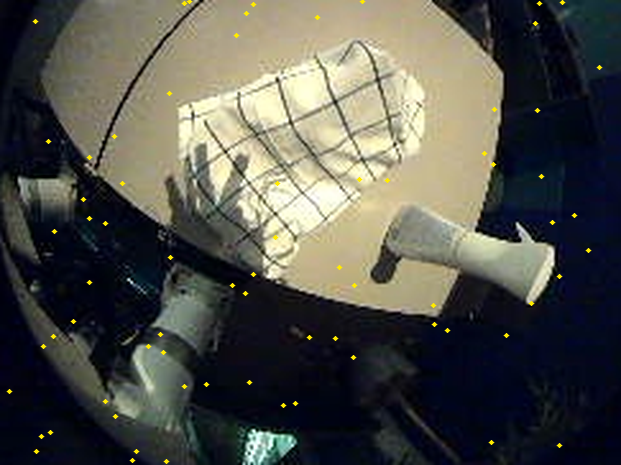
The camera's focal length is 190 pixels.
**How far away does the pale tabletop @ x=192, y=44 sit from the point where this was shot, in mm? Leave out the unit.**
214

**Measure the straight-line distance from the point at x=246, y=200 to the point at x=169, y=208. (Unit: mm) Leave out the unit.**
148

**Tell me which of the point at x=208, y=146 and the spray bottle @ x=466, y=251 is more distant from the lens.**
point at x=208, y=146

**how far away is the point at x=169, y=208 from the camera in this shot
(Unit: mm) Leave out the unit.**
288

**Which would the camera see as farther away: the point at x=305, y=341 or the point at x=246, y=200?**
point at x=305, y=341

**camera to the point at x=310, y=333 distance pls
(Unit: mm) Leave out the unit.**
1398

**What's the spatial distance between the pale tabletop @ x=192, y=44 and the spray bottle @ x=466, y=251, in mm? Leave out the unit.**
542

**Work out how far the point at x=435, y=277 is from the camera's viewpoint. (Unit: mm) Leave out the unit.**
397

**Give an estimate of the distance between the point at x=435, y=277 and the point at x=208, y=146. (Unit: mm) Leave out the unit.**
505

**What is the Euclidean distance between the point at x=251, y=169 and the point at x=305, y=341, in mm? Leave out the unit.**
1456

